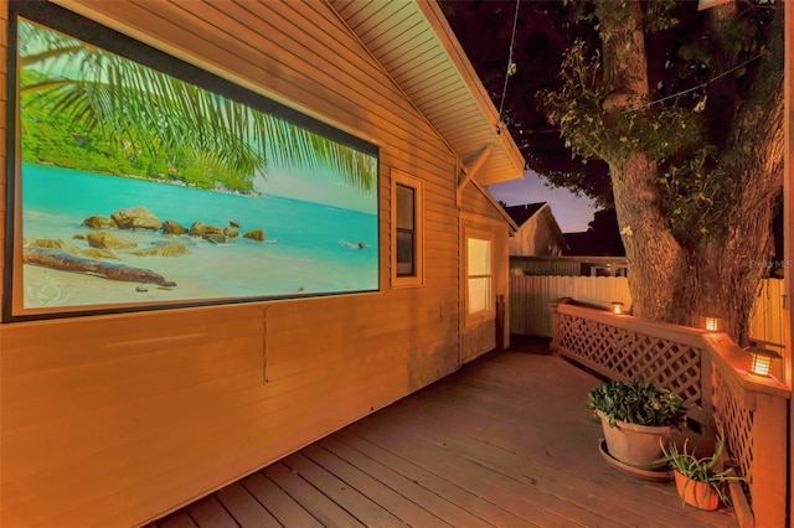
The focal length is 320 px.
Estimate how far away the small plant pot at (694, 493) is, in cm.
222.9
